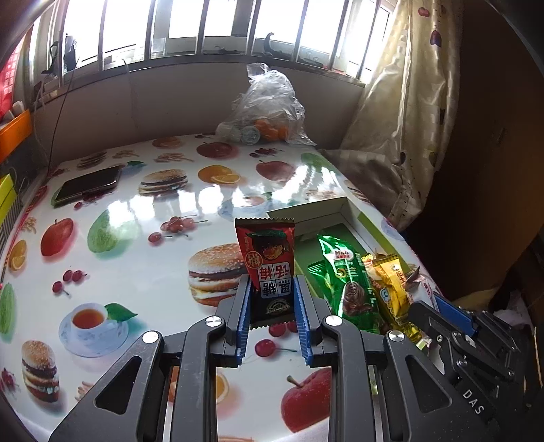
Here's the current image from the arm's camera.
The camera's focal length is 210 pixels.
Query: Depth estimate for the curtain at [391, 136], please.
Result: It's roughly 60.0 cm from the lens.
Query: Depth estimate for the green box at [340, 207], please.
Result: It's roughly 32.5 cm from the lens.
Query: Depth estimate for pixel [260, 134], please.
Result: It's roughly 47.8 cm from the lens.
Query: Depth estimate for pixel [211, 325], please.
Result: It's roughly 7.6 cm from the lens.
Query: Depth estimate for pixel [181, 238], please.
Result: It's roughly 25.9 cm from the lens.
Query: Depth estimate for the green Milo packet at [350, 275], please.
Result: It's roughly 20.1 cm from the lens.
